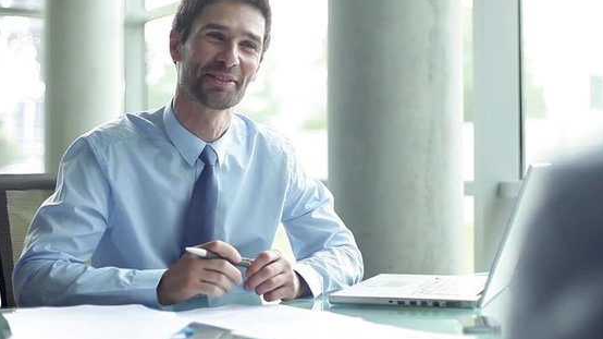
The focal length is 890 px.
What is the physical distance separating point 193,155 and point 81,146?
25 centimetres

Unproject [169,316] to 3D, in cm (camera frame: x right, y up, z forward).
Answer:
(-22, -25, 150)

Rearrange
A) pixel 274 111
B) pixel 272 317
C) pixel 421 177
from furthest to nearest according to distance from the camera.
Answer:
pixel 274 111 → pixel 421 177 → pixel 272 317

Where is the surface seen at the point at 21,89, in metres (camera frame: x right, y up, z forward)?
(-2.08, 0.59, 6.60)

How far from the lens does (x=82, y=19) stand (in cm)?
615

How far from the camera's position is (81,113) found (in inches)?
241

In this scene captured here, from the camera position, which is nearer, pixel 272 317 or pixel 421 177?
pixel 272 317

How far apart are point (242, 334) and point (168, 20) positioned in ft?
17.6

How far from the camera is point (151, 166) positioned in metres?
2.03

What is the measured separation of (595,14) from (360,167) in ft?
3.45

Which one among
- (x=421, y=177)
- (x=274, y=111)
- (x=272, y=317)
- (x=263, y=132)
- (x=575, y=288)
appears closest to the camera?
(x=575, y=288)

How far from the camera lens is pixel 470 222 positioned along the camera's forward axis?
3820 millimetres

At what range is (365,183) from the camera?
3.34 metres

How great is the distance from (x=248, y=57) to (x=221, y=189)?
0.32m

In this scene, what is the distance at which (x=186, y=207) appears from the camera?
6.68 ft

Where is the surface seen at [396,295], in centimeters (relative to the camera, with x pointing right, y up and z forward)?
(19, -25, 173)

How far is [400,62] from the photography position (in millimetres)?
3250

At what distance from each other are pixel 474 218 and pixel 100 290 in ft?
7.73

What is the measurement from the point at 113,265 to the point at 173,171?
263 millimetres

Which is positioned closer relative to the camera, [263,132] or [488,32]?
[263,132]

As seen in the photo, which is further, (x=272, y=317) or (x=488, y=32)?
(x=488, y=32)

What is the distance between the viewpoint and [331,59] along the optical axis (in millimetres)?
3449

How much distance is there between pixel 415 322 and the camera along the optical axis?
5.11ft
